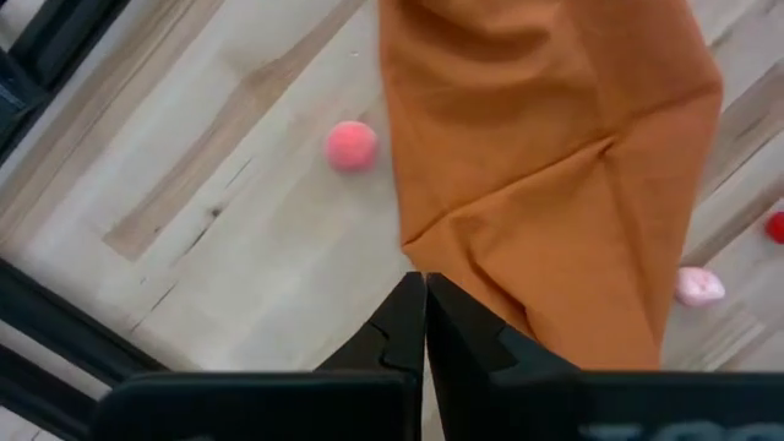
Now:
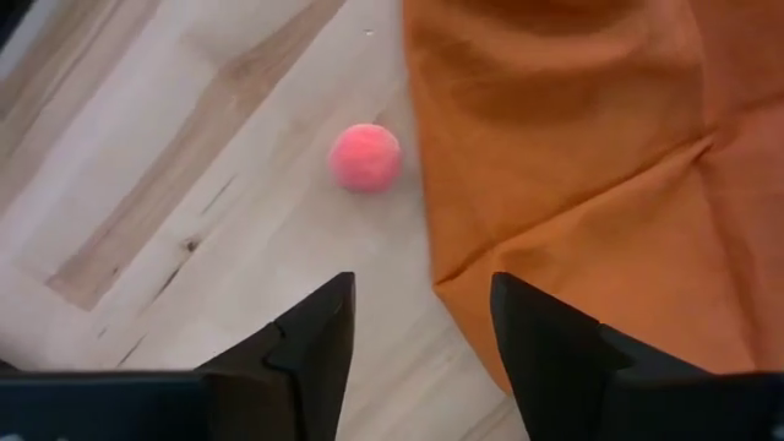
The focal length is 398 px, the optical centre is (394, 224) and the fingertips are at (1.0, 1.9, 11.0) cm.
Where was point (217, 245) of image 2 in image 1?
[236, 212]
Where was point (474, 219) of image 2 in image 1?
[432, 194]
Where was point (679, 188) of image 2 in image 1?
[588, 175]
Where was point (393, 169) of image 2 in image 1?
[372, 155]
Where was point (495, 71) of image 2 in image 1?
[447, 85]
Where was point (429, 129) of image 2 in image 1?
[398, 125]
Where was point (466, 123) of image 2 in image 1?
[425, 122]
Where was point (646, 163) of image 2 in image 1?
[560, 156]
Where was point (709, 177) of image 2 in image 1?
[611, 167]
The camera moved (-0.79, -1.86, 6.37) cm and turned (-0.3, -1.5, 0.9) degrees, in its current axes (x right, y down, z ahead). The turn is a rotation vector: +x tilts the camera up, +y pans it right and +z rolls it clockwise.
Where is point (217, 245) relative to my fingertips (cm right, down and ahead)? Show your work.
In image 1: (236, 212)
Lens distortion: small
Corrected for the turn = (236, 212) rotated by (0.3, 1.5, -0.9) degrees = (248, 212)
Disparity in y = 212 - 245 = -33 px
Pixels from centre = 212 - 224 = -12 px
Depth = (focal length · move down - pixels from centre · move ahead) / disparity = (398 · (-1.86) - (-12) · 6.37) / (-33) = (-740.28 - (-76.44)) / (-33) = -663.84 / (-33) = 20.1 cm
Right of the camera = (x - centre x) · depth / focal length = (217 - 394) · 20.1 / 398 = -8.9 cm
Down from the camera = (y - centre y) · depth / focal length = (245 - 224) · 20.1 / 398 = 1.1 cm
From the fingertips = (right, down, depth) - fingertips = (-8.9, 1.1, 20.1) - (1.0, 1.9, 11.0) = (-9.9, -0.8, 9.1) cm
Would the fingertips close on that exact spot? no
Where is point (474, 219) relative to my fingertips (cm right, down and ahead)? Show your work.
In image 1: (432, 194)
Lens distortion: small
Corrected for the turn = (432, 194) rotated by (0.3, 1.5, -0.9) degrees = (442, 191)
Disparity in x = 442 - 474 = -32 px
Pixels from centre = 442 - 394 = 48 px
Depth = (focal length · move right - pixels from centre · move ahead) / disparity = (398 · (-0.79) - 48 · 6.37) / (-32) = (-314.42 - 305.76) / (-32) = -620.18 / (-32) = 19.4 cm
Right of the camera = (x - centre x) · depth / focal length = (474 - 394) · 19.4 / 398 = 3.9 cm
Down from the camera = (y - centre y) · depth / focal length = (219 - 224) · 19.4 / 398 = -0.2 cm
From the fingertips = (right, down, depth) - fingertips = (3.9, -0.2, 19.4) - (1.0, 1.9, 11.0) = (2.9, -2.1, 8.4) cm
Would the fingertips close on that exact spot? no
